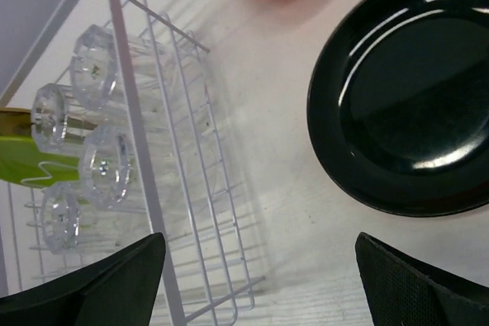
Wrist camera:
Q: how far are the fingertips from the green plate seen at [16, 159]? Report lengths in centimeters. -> 37.1 cm
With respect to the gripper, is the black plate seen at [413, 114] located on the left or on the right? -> right
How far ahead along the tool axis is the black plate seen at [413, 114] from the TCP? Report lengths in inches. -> 3.6 in
